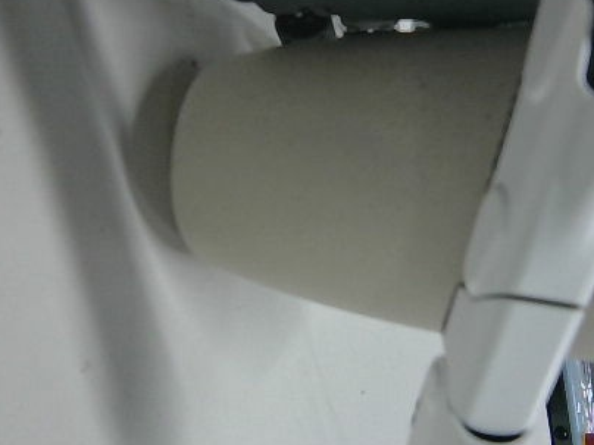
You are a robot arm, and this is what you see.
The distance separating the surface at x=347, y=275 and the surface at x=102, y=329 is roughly 6.1 centimeters.
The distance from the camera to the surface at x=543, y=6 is 7.2 centimeters.
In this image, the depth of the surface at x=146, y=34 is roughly 17.1 centimeters.
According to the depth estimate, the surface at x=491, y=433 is 9.4 centimeters from the camera.
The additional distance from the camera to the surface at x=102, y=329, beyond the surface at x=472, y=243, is 6.6 centimeters.
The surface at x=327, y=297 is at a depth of 13.1 centimeters.
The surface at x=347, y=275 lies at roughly 12.2 centimeters from the camera.
